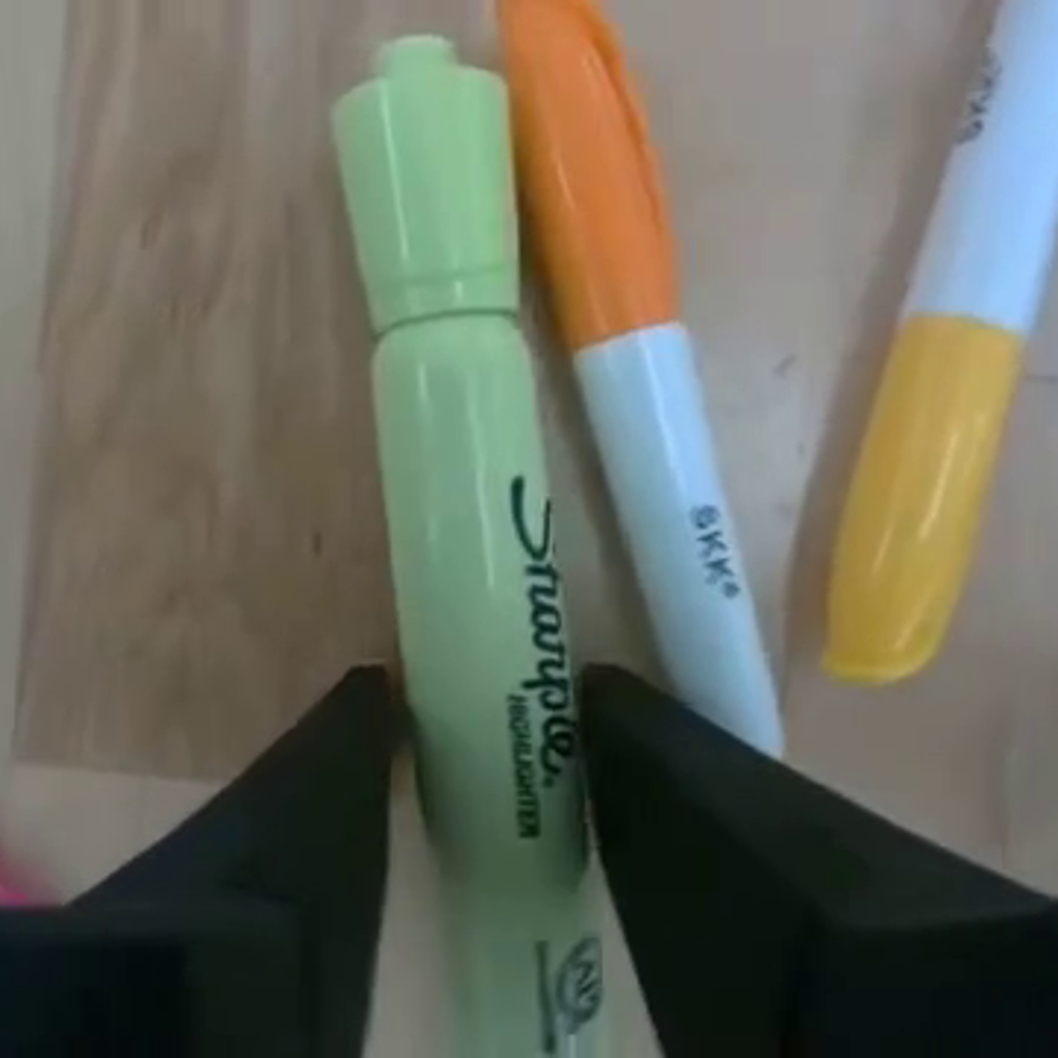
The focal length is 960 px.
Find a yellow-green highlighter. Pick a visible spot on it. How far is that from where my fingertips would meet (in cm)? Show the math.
Where the fingertips would meet: pixel (485, 694), depth ≈ 10.9 cm
Yellow-green highlighter: pixel (421, 121), depth ≈ 9.2 cm
Forward = object depth - fingertip depth = 9.2 - 10.9 = -1.7 cm
Right of the fingertips ≈ -0.8 cm
Down from the fingertips ≈ -5.8 cm
Straight-line distance = √(forward² + right² + down²) = √((-1.7)² + (-0.8)² + (-5.8)²) = 6.1 cm
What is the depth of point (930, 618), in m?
0.10
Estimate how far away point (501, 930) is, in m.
0.09
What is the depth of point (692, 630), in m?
0.10
